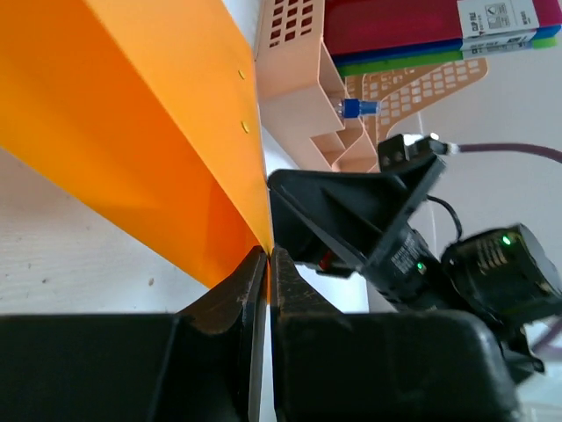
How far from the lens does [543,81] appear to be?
66.8 cm

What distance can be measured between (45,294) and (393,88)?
0.583 metres

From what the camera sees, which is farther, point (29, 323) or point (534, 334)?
point (534, 334)

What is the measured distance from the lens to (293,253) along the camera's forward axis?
0.992 ft

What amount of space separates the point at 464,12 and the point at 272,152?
25.9 centimetres

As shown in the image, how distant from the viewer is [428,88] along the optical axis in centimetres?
64.4

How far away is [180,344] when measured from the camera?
3.9 centimetres

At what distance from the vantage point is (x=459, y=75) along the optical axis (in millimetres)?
624

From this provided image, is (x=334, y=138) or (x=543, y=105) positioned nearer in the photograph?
(x=334, y=138)

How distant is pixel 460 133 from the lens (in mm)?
733

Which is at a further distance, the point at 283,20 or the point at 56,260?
the point at 283,20

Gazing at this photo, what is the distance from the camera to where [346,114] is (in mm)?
398

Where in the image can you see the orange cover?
(132, 123)

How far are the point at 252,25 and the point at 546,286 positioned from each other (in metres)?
0.400

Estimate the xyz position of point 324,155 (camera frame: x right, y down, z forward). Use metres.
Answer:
(0.059, -0.087, 0.493)

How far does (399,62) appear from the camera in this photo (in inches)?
15.96

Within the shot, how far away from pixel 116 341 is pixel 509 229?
274mm

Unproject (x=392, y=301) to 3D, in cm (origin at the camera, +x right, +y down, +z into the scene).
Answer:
(9.1, 7.2, 28.6)
